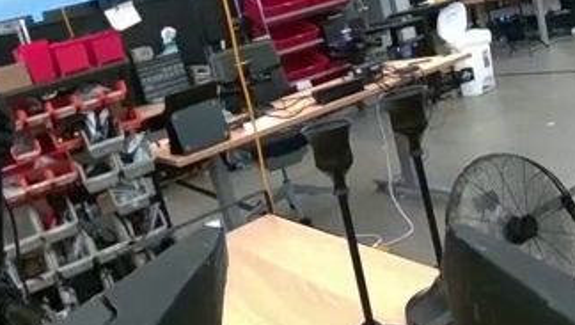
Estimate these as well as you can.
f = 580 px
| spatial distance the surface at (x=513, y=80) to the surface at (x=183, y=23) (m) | 3.0 |
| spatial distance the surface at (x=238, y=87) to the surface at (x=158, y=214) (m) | 0.9 |
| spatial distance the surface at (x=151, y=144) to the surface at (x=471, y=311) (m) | 2.7 |
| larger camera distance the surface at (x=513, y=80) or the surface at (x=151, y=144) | surface at (x=513, y=80) |
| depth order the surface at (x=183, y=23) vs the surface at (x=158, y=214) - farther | surface at (x=183, y=23) |
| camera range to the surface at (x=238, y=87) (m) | 3.1 |
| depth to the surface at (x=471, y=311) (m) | 0.1 |
